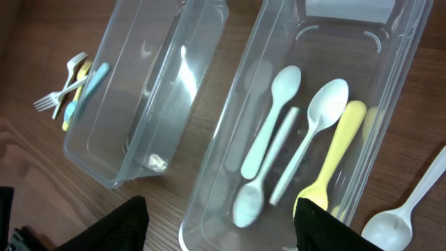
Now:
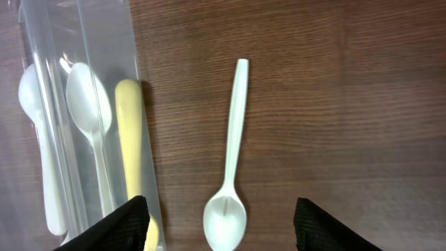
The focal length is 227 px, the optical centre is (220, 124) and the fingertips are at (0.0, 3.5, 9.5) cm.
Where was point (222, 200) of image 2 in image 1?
[394, 217]
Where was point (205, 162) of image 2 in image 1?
[390, 183]
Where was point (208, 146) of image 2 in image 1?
[399, 173]
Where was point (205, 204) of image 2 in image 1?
[373, 214]
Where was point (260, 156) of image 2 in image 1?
[444, 201]
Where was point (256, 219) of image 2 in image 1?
[417, 248]
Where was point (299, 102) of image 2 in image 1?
out of view
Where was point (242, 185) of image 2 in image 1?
[416, 216]
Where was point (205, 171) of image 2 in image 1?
[386, 190]
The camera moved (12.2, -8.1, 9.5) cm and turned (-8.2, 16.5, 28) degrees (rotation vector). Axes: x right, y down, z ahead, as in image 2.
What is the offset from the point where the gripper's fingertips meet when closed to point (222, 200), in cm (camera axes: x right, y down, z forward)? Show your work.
In image 1: (394, 217)
Lens distortion: small
Without the rotation = (394, 217) rotated by (8.2, -16.5, -28) degrees = (317, 110)
Disparity in x = 317 - 222 = 95 px
Pixels from centre = 317 - 220 = 97 px
Depth = (focal length * move right - pixels from centre * move ahead) / disparity = (227 * 12.2 - 97 * 9.5) / 95 = (2769.4 - 921.5) / 95 = 1847.9 / 95 = 19.5 cm
Right of the camera = (x - centre x) * depth / focal length = (222 - 220) * 19.5 / 227 = 0.2 cm
Down from the camera = (y - centre y) * depth / focal length = (200 - 124) * 19.5 / 227 = 6.5 cm
From the fingertips = (right, down, depth) - fingertips = (0.2, 6.5, 19.5) - (0.0, 3.5, 9.5) = (0.2, 3.0, 10.0) cm
Is that point where the fingertips would close? no
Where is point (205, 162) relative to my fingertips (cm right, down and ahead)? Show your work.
In image 1: (390, 183)
Lens distortion: small
Without the rotation = (390, 183) rotated by (8.2, -16.5, -28) degrees = (305, 86)
Disparity in x = 305 - 205 = 100 px
Pixels from centre = 305 - 220 = 85 px
Depth = (focal length * move right - pixels from centre * move ahead) / disparity = (227 * 12.2 - 85 * 9.5) / 100 = (2769.4 - 807.5) / 100 = 1961.9 / 100 = 19.6 cm
Right of the camera = (x - centre x) * depth / focal length = (205 - 220) * 19.6 / 227 = -1.3 cm
Down from the camera = (y - centre y) * depth / focal length = (162 - 124) * 19.6 / 227 = 3.3 cm
From the fingertips = (right, down, depth) - fingertips = (-1.3, 3.3, 19.6) - (0.0, 3.5, 9.5) = (-1.3, -0.2, 10.1) cm
Is that point where the fingertips would close? no
